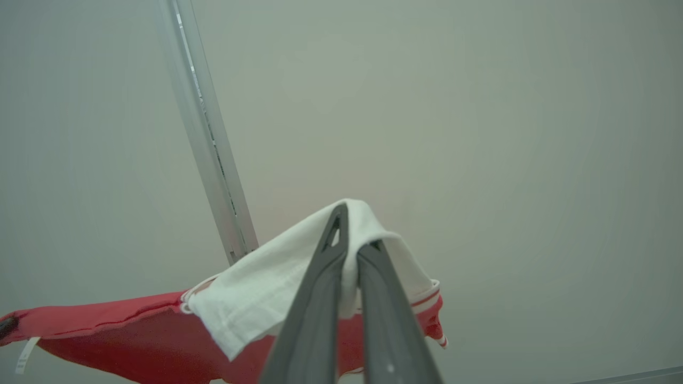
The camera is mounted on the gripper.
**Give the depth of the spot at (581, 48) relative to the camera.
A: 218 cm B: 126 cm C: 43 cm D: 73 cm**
C

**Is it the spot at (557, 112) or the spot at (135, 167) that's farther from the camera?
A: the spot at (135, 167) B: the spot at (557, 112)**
A

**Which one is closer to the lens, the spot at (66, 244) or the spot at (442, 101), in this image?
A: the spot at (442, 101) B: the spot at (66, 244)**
A

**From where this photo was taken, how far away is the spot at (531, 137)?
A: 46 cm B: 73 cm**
A

